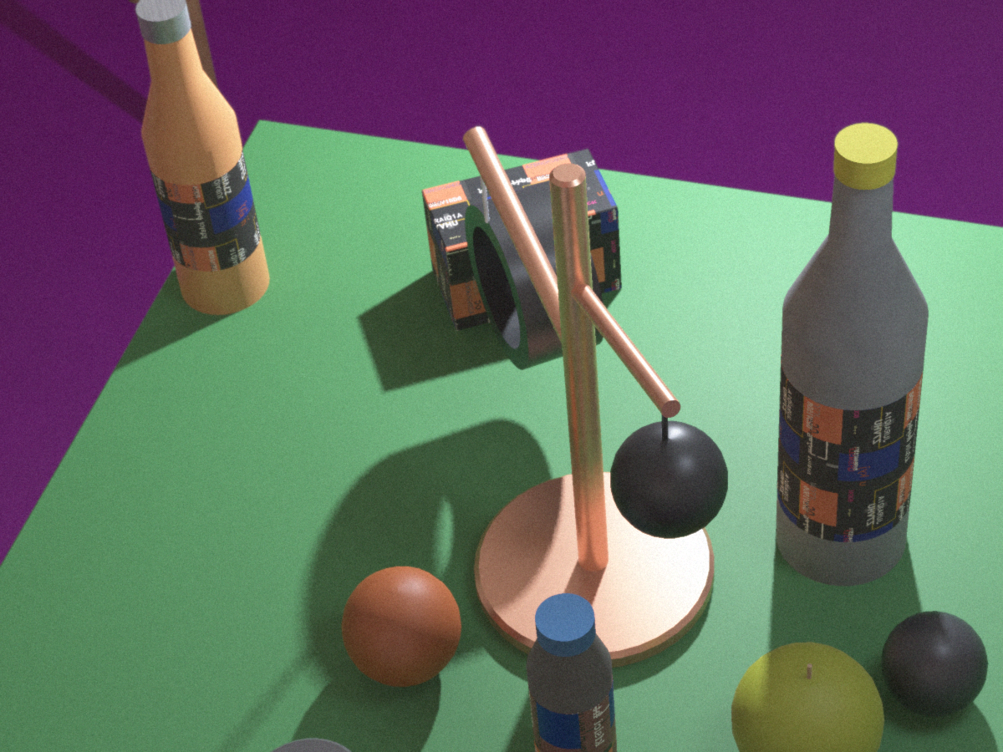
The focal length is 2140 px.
Taking the ball @ (934, 663) as the reference, the surface at (49, 498) is farther away by 0.2 m.
Taking the bottle @ (570, 679) as the reference, the surface at (479, 389) is farther away by 0.3 m.
From where the picture was taken, the surface at (6, 212) is about 2.5 m away.
The surface at (643, 277) is farther from the camera than the surface at (874, 554) by 0.2 m.
The range from the camera to the surface at (155, 147) is 1.3 m.
Measured point to point, the ball @ (934, 663) and the bottle @ (570, 679) are 0.2 m apart.
In this image, the depth of the surface at (150, 148) is roughly 1.3 m.
Measured point to point, the surface at (155, 147) and the surface at (49, 498) are 0.2 m apart.
